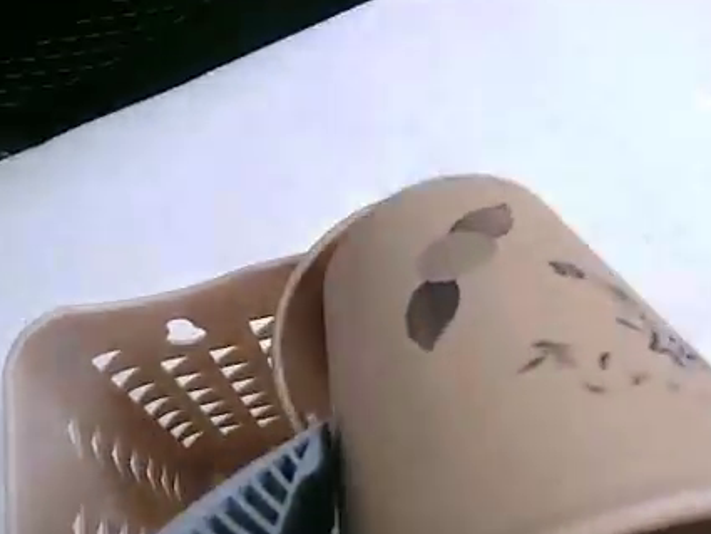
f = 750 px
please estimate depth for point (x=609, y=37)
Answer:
0.42 m
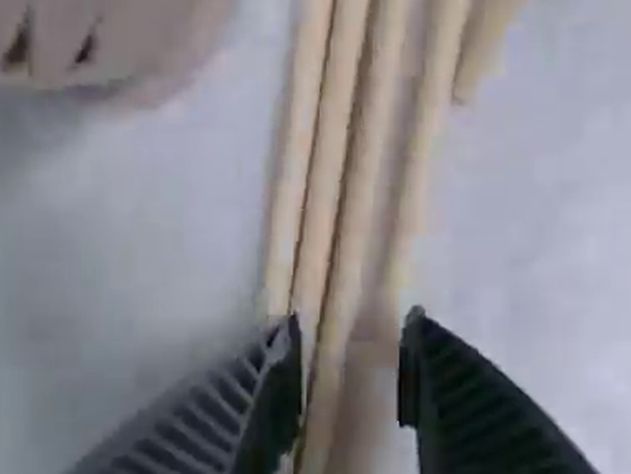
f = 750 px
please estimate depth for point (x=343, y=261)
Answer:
0.14 m
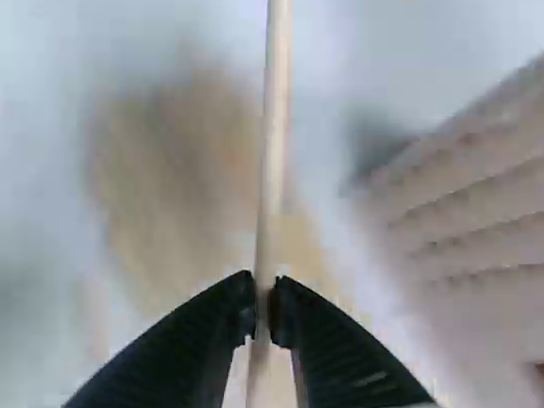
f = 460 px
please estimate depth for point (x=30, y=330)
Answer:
0.19 m
